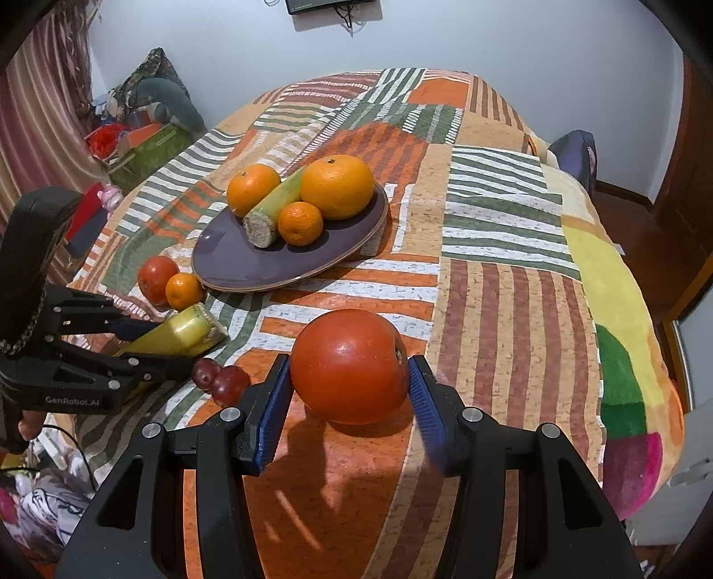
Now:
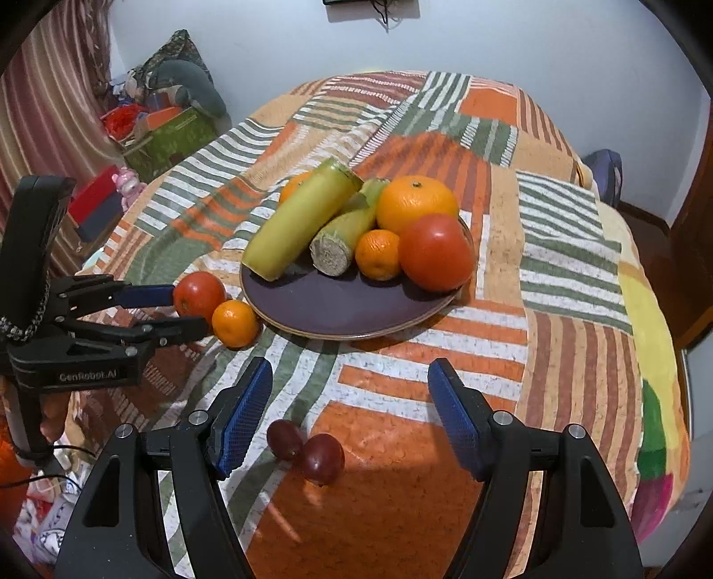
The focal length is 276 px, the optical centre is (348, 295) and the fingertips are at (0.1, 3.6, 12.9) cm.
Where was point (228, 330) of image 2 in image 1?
[176, 296]
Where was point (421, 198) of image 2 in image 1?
[332, 172]
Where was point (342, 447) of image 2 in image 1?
[249, 377]
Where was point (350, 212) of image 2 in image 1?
[277, 193]
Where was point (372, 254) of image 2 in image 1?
[289, 222]
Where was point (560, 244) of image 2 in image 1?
[486, 200]
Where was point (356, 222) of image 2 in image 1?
[281, 199]
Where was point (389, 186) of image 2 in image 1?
[309, 168]
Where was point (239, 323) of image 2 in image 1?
[185, 290]
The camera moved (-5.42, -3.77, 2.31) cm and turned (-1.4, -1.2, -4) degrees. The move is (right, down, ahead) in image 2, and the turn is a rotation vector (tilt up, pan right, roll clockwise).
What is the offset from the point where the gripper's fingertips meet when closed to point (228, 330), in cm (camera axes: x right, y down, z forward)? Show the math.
Match in image 1: (176, 296)
Lens distortion: too large to triangulate
Depth by eye ≈ 17.2 cm
Right of the camera ≈ -8.0 cm
Down from the camera ≈ 2.3 cm
Offset = (right, down, depth) - fingertips = (-8.0, 2.3, 17.2) - (0.1, 3.6, 12.9) = (-8.1, -1.3, 4.3) cm
Between the fingers? no
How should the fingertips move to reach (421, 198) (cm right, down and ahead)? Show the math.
Match in image 1: (332, 172)
Lens distortion: too large to triangulate
Depth by eye ≈ 18.7 cm
Right of the camera ≈ 5.3 cm
Down from the camera ≈ -7.0 cm
Offset = (right, down, depth) - fingertips = (5.3, -7.0, 18.7) - (0.1, 3.6, 12.9) = (5.2, -10.6, 5.8) cm
Between the fingers? no
